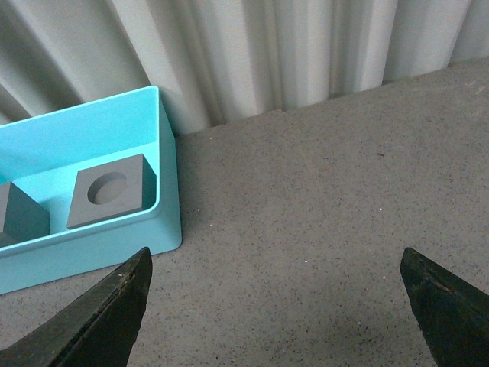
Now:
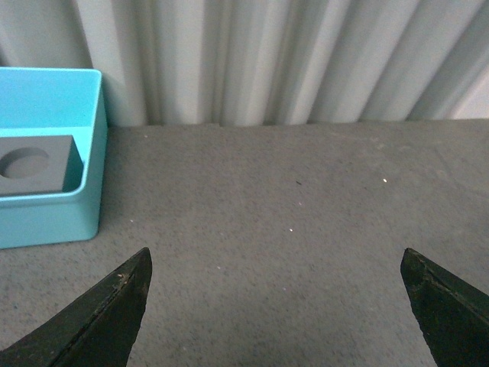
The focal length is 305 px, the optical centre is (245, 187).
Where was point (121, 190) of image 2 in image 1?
[196, 197]
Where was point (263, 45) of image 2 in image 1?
[312, 11]
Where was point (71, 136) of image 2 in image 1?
[142, 154]
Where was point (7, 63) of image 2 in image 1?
[82, 101]
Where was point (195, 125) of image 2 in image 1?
[257, 116]
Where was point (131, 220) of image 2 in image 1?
[211, 224]
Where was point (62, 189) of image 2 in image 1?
[142, 207]
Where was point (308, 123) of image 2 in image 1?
[382, 84]
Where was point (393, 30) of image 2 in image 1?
out of view
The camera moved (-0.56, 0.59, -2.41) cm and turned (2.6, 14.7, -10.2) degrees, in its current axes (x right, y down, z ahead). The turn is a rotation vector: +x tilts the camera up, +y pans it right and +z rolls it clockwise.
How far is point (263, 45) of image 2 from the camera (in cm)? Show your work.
In image 1: (312, 11)
Lens distortion: small
Without the rotation = (312, 11) rotated by (-2.6, -14.7, 10.2) degrees = (260, 41)
Shift in y = 41 - 45 = -4 px, too small to triangulate
Depth by eye: about 47.3 cm
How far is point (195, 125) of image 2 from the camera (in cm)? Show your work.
In image 1: (257, 116)
Lens distortion: small
Without the rotation = (257, 116) rotated by (-2.6, -14.7, 10.2) degrees = (190, 126)
Shift in x = 190 - 195 = -5 px, too small to triangulate
Depth by eye: about 55.2 cm
